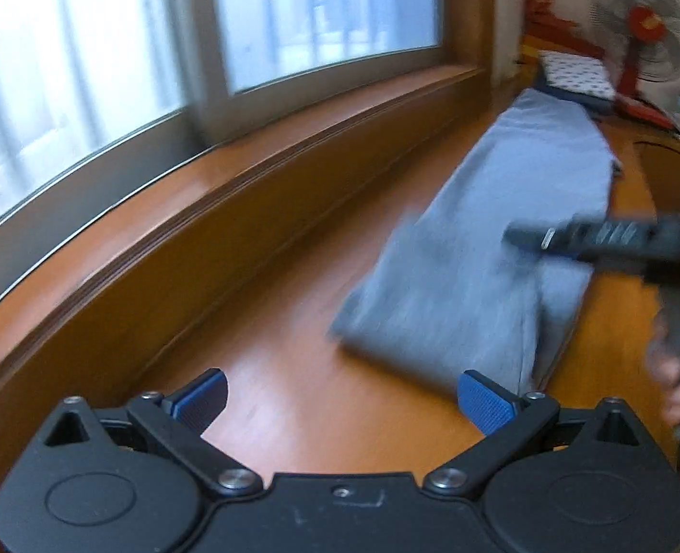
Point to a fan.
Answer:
[644,37]

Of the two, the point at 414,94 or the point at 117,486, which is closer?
the point at 117,486

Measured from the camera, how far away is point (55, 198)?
265mm

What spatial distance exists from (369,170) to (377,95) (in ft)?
0.44

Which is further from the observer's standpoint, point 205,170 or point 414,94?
point 414,94

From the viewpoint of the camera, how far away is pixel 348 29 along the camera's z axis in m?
0.54

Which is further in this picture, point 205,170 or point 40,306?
point 205,170

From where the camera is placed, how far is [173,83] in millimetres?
343

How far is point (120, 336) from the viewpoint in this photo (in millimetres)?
241

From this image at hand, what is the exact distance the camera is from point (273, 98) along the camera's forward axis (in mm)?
424

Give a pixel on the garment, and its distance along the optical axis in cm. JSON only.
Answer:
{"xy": [478, 258], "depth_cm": 32.0}

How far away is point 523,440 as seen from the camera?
68mm

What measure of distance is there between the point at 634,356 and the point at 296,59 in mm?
577

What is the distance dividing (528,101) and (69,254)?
90.5 centimetres

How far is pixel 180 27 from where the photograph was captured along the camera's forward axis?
11.26 inches

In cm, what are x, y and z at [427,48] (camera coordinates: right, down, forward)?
(19.9, -52.8, 69.0)

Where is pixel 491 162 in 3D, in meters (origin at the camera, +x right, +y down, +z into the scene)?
(0.224, -0.171, 0.479)

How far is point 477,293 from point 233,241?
0.21m

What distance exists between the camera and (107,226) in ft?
0.88

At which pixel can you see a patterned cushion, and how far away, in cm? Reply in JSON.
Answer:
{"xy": [574, 73], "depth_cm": 75.3}
